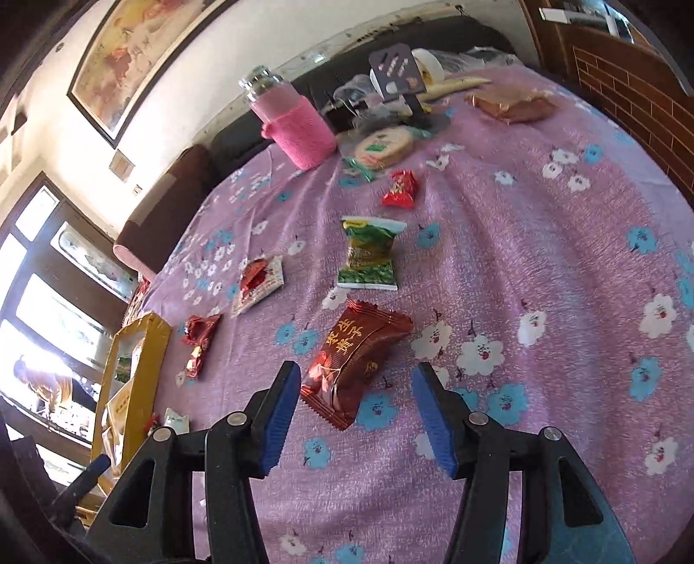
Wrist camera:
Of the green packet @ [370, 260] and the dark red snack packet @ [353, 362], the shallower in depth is the dark red snack packet.
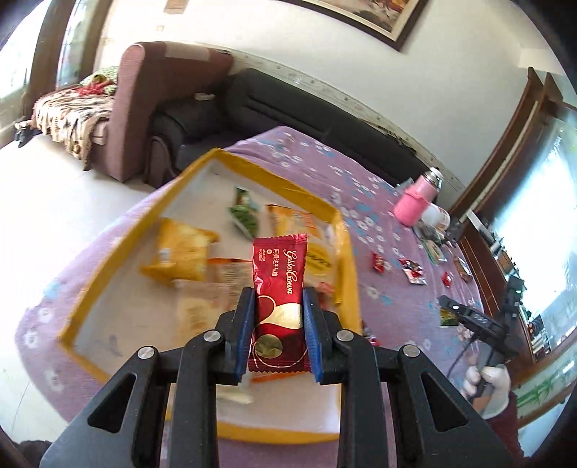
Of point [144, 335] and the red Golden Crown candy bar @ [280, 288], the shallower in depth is the red Golden Crown candy bar @ [280, 288].
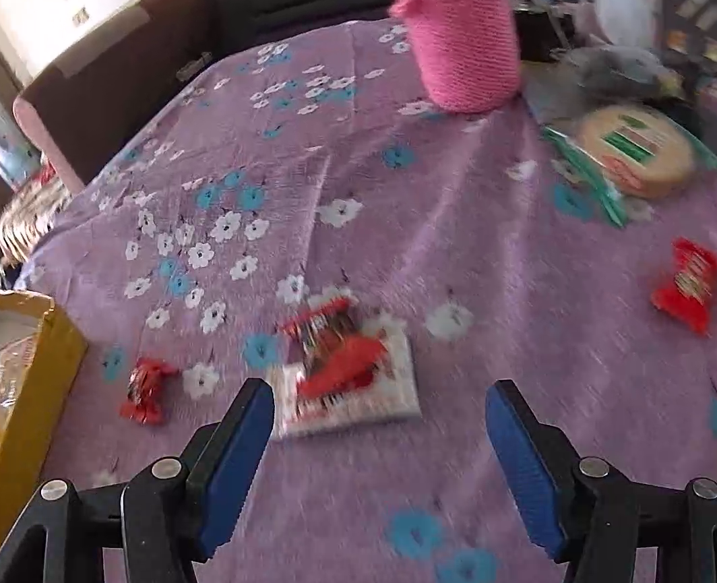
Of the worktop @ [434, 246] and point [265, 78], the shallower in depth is the worktop @ [434, 246].
